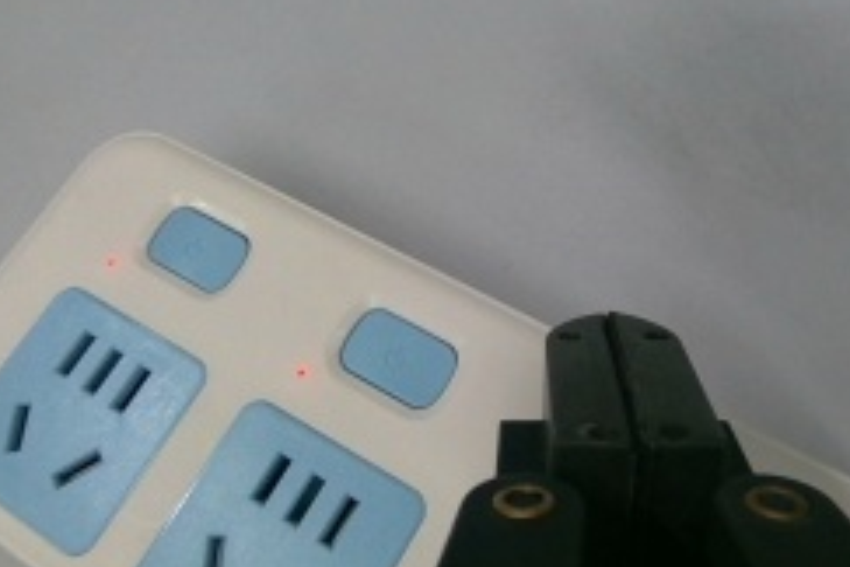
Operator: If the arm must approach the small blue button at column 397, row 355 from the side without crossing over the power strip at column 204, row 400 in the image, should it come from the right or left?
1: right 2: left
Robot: 1: right
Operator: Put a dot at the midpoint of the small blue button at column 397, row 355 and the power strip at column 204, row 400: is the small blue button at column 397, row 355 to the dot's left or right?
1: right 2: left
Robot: 1: right
